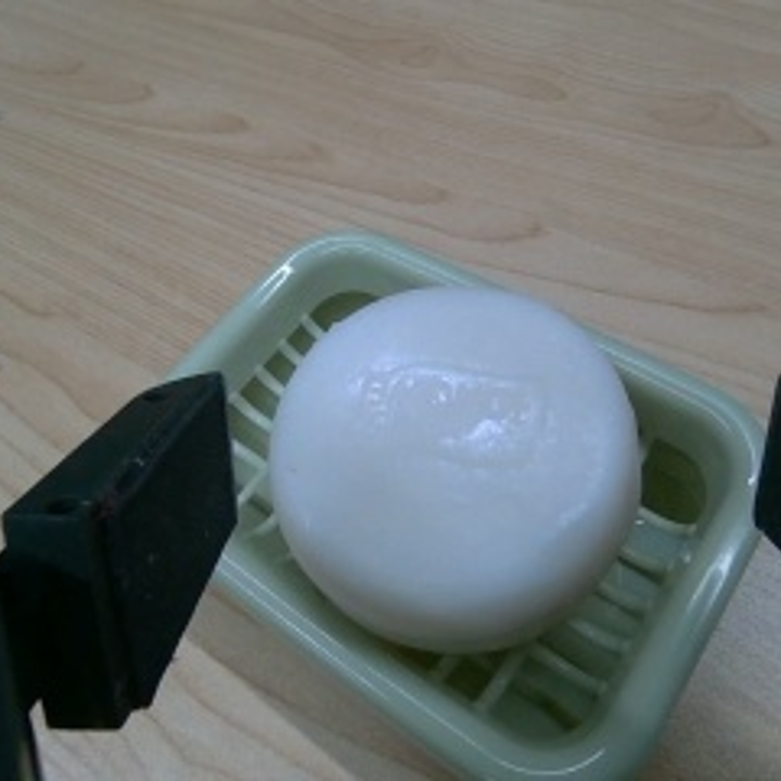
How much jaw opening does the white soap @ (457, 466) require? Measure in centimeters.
6.2 cm
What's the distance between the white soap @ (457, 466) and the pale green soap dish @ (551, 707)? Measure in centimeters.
4.8 cm
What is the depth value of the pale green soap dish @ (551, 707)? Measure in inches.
4.9 in
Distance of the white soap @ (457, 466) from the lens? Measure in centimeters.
11.6 cm
